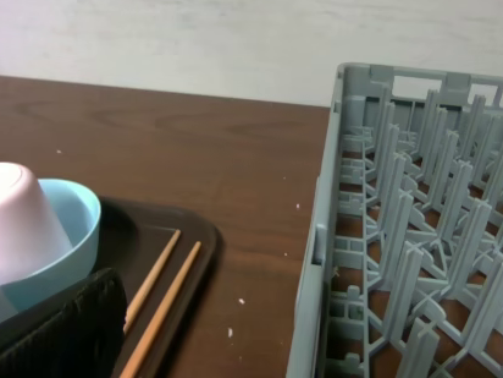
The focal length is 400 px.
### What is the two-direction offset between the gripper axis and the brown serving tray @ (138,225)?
Left: 15.3 centimetres and down: 13.2 centimetres

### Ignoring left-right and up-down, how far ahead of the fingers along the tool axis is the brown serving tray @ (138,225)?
Roughly 22.3 centimetres

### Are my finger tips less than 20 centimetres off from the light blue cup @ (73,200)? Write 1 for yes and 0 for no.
0

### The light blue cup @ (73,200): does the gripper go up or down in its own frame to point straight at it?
Down

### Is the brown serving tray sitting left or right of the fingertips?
Left

